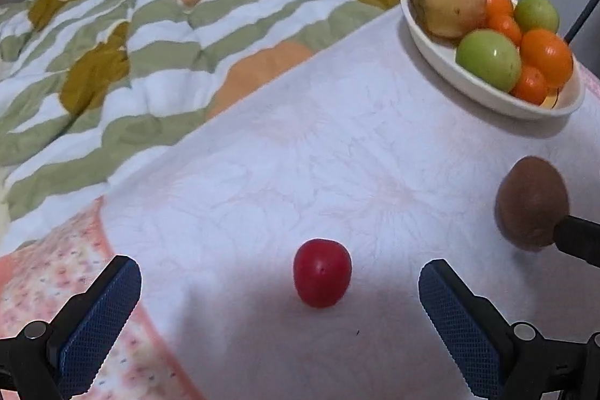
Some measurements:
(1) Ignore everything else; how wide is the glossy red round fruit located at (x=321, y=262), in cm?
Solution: Around 2.9 cm.
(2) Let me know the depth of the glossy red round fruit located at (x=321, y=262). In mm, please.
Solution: Around 153 mm.
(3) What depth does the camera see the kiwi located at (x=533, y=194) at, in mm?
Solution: Around 155 mm.
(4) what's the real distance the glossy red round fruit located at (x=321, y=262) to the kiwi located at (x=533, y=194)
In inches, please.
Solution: Around 5.2 in.
